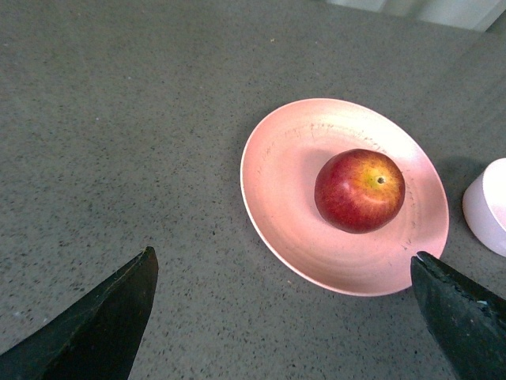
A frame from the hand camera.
Which way should the apple slide to reach the farther side edge of the photo, left or right?
left
In a sideways sweep starting at the far right edge of the camera view, does the gripper line up with the apple after or before its current spot?
before
